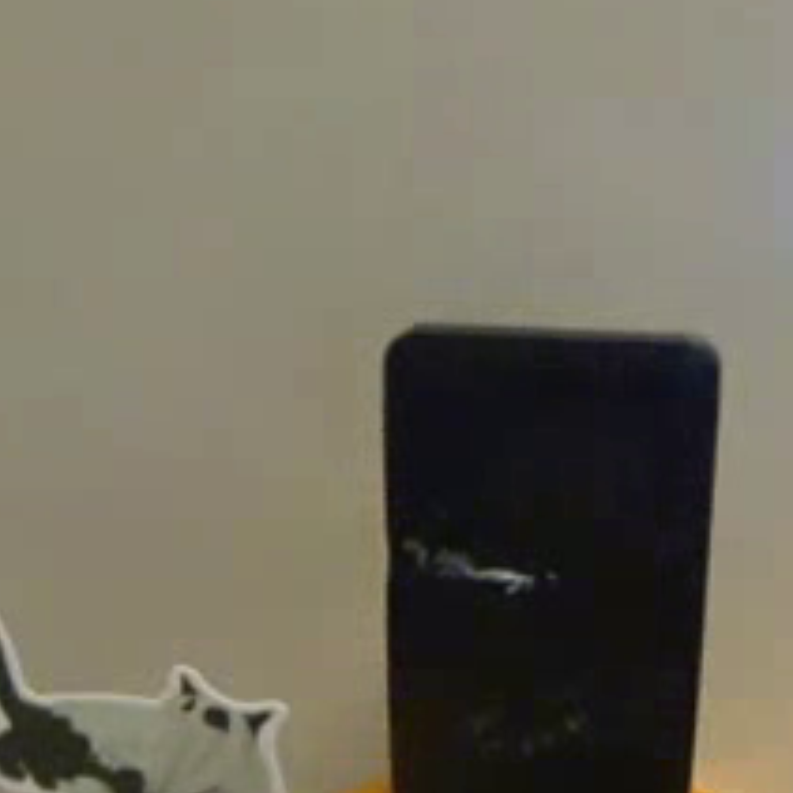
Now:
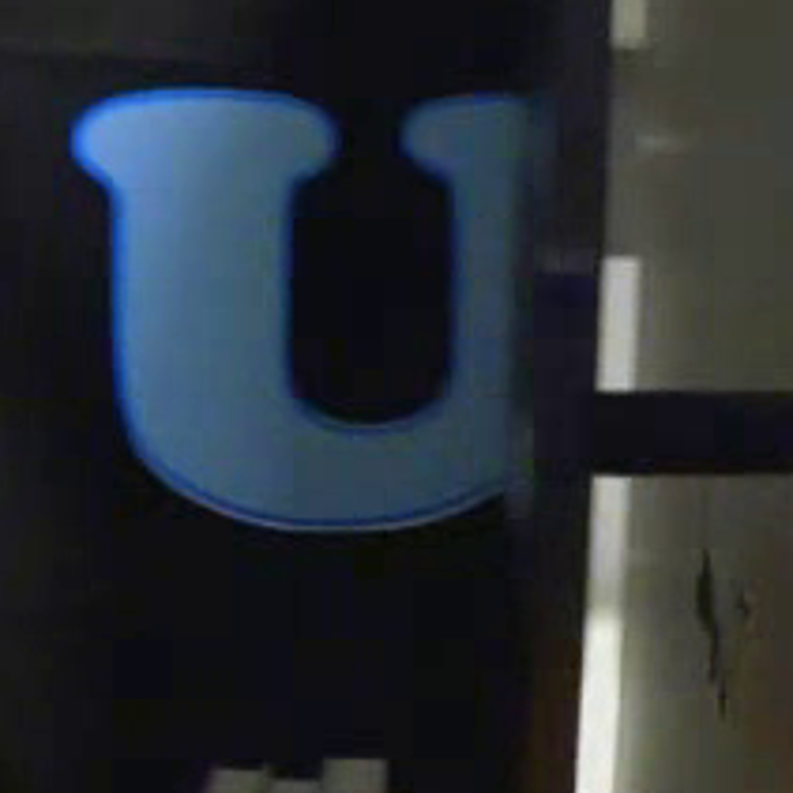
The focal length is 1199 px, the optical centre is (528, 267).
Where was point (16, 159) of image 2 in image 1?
out of view
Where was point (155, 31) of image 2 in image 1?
out of view
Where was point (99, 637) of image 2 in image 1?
out of view
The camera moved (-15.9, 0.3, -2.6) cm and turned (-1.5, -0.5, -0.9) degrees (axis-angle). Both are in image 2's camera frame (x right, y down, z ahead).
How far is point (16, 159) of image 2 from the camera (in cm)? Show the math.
Same point in image 1: out of view, so can't triangulate
Depth by eye ≈ 65.0 cm
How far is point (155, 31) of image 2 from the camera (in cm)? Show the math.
Same point in image 1: out of view, so can't triangulate
Depth by eye ≈ 66.0 cm
